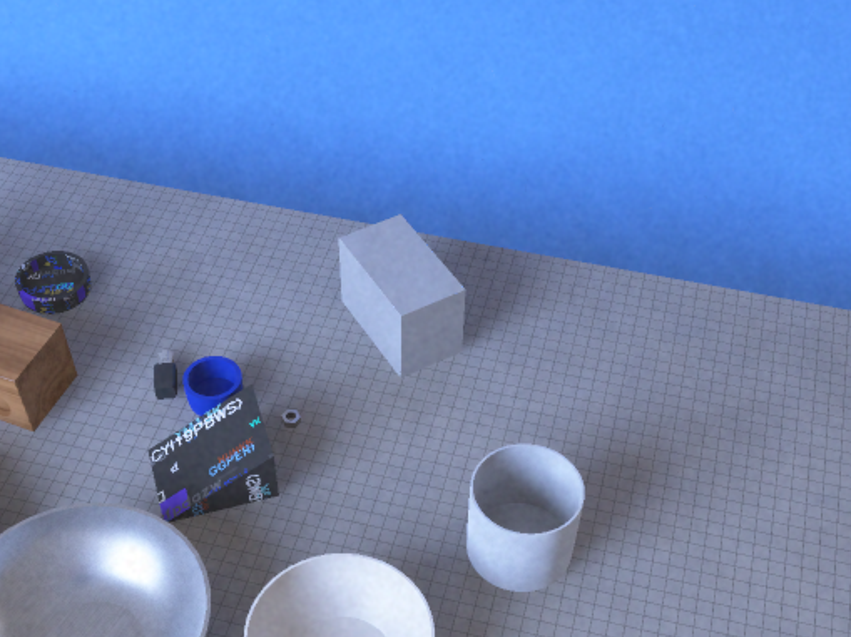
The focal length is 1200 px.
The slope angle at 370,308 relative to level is 90 degrees.
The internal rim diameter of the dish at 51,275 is 2 inches.
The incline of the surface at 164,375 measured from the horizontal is 1 degree.
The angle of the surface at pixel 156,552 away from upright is 36 degrees.
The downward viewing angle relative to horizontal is 46 degrees.
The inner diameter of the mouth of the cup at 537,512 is 3 inches.
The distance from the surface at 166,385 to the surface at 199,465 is 4 inches.
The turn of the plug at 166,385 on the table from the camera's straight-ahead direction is 8 degrees.
